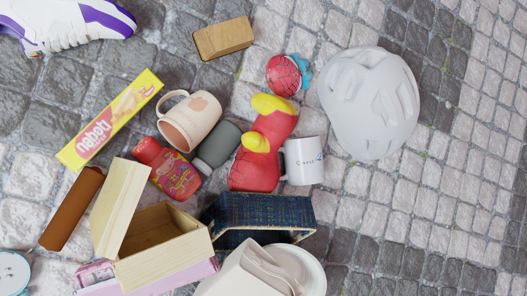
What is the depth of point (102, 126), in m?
0.615
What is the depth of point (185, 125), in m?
0.663
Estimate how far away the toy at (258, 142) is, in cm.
72.3
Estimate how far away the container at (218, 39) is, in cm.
74.1
